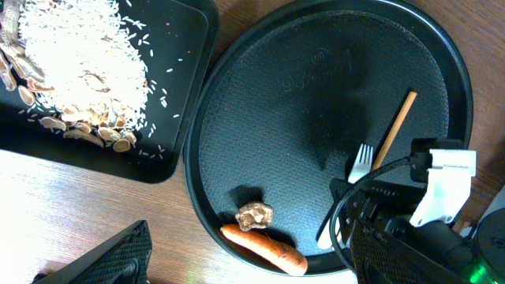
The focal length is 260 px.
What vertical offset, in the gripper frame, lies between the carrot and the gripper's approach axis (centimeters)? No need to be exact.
Down: 20 cm.

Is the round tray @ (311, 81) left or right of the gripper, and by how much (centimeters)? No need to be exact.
Right: 7 cm.

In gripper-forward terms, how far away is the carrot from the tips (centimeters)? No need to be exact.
17 cm.

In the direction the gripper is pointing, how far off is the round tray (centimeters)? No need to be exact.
22 cm.

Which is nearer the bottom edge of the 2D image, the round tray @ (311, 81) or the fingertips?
The fingertips.

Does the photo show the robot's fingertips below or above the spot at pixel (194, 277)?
Above.

